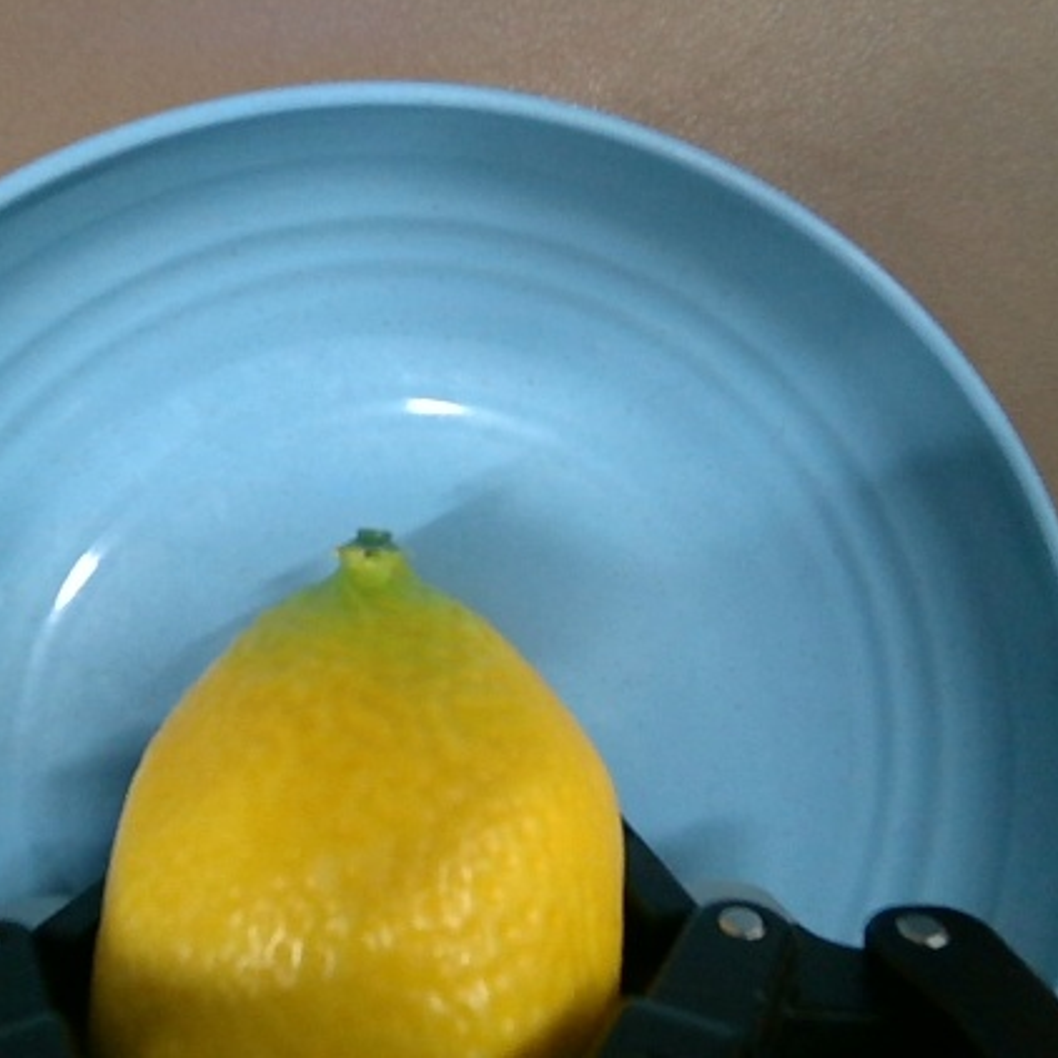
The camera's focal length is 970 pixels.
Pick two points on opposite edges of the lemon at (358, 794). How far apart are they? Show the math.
Real size ≈ 5.5 cm
Edges: (129, 794), (612, 794)
Size in the image = 612 - 129 = 483 px
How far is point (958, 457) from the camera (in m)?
0.136
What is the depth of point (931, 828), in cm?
14.7
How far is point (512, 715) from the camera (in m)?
0.106
